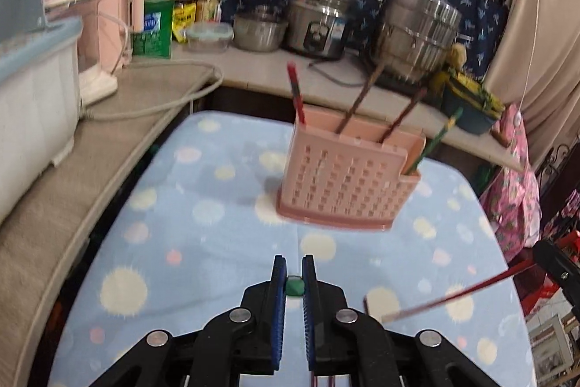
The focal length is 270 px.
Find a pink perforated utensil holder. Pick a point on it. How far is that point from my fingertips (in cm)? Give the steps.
Where the fingertips would meet: at (293, 262), depth ≈ 13.1 cm
Pink perforated utensil holder: at (345, 181), depth ≈ 34.0 cm
Forward = object depth - fingertip depth = 34.0 - 13.1 = 20.9 cm
Right of the fingertips ≈ 6.6 cm
Down from the fingertips ≈ -4.8 cm
Total distance = √(forward² + right² + down²) = √(20.9² + 6.6² + (-4.8)²) = 22.4 cm
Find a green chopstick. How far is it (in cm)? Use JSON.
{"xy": [433, 143], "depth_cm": 35.4}
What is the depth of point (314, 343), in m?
0.067
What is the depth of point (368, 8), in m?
0.937
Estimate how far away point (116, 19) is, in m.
0.421
